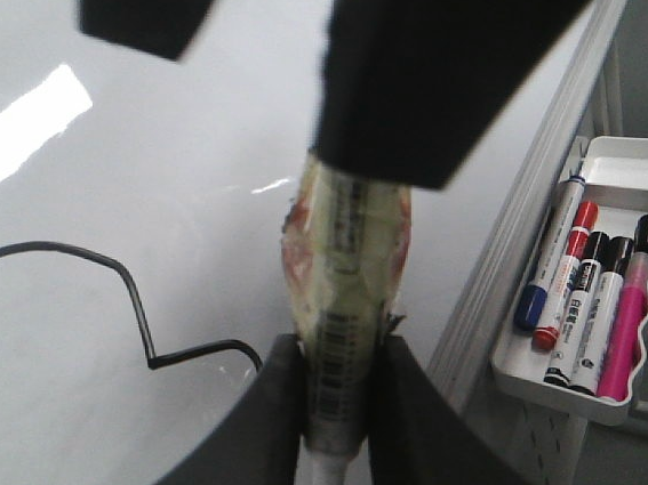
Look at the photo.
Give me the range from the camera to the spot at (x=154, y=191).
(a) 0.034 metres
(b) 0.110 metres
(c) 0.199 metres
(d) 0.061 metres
c

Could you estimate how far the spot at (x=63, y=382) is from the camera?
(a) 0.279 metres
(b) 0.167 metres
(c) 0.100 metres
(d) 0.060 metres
b

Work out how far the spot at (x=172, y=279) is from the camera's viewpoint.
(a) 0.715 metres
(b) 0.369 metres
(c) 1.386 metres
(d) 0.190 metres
d

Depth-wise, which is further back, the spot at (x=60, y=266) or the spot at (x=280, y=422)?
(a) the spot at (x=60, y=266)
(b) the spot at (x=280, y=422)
a

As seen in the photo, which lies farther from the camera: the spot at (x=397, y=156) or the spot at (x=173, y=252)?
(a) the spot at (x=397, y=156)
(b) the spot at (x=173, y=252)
b

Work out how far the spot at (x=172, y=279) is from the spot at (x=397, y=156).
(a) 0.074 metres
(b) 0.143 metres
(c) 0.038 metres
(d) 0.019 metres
b

